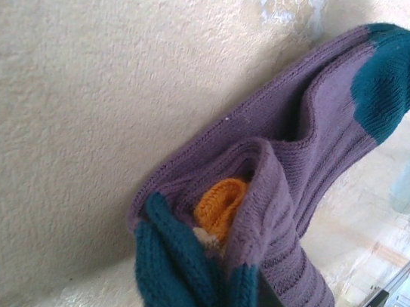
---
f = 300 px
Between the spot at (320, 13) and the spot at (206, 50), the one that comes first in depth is the spot at (206, 50).
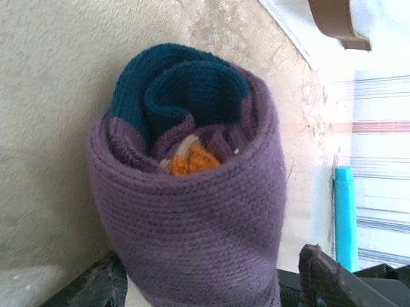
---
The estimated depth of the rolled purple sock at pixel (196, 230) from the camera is 6 centimeters.
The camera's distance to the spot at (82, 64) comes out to 9 centimeters.
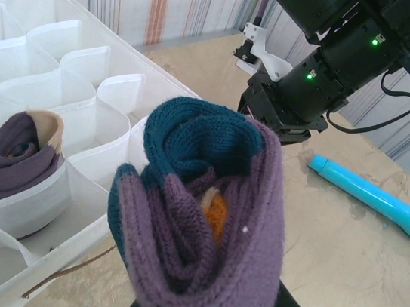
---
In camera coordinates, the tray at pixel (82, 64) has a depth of 36 centimeters.
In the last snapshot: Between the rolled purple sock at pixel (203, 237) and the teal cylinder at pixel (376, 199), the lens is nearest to the rolled purple sock.
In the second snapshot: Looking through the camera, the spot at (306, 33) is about 23 centimeters away.
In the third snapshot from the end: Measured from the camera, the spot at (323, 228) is 20 centimeters away.
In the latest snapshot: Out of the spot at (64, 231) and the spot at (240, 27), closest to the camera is the spot at (64, 231).
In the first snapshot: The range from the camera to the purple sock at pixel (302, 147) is 10 centimeters.
